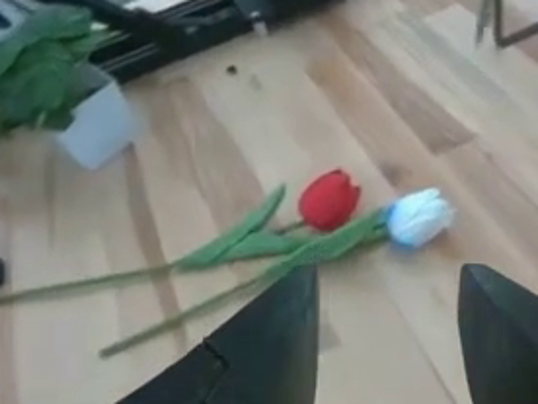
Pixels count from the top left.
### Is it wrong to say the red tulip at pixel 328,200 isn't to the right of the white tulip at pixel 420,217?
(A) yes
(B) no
B

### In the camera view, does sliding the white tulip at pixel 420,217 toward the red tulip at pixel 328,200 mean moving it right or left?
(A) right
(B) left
B

